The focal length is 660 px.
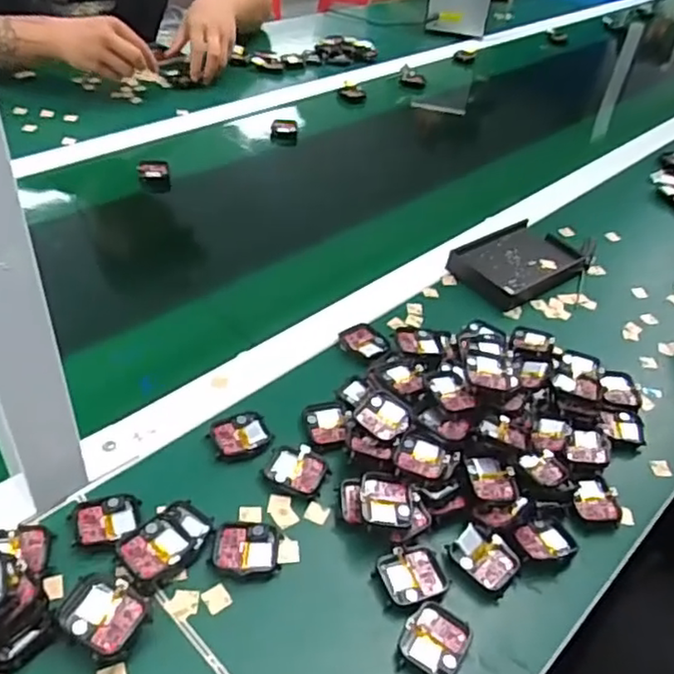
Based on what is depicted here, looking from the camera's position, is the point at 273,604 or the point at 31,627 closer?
the point at 31,627

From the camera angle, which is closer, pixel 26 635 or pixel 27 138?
pixel 26 635

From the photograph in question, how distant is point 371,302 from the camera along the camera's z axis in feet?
2.169

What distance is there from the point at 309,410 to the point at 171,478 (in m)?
0.122

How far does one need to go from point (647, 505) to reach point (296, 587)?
28.9cm

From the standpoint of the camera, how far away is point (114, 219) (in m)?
1.324

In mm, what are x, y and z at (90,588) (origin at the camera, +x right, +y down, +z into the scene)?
(-148, 151, 396)

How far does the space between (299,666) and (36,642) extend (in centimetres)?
15.5

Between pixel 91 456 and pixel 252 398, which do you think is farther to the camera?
pixel 252 398

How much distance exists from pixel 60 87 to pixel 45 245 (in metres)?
0.349

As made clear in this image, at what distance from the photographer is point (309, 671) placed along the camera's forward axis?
403 mm

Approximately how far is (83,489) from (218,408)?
119 millimetres

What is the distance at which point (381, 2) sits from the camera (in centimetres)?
161.9

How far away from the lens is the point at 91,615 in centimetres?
38.4

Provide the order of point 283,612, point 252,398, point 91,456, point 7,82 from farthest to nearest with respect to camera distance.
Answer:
point 7,82, point 252,398, point 91,456, point 283,612

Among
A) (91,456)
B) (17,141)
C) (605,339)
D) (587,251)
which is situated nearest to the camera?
(91,456)

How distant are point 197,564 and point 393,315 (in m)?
0.319

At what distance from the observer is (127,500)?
46.9cm

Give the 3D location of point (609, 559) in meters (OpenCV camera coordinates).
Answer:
(0.199, 0.162, 0.482)

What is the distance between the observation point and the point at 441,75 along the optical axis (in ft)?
4.133

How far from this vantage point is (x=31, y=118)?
0.908 meters

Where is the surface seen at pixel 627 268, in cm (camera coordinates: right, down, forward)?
(34.1, -8.0, 77.7)

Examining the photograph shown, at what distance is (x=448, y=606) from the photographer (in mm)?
434
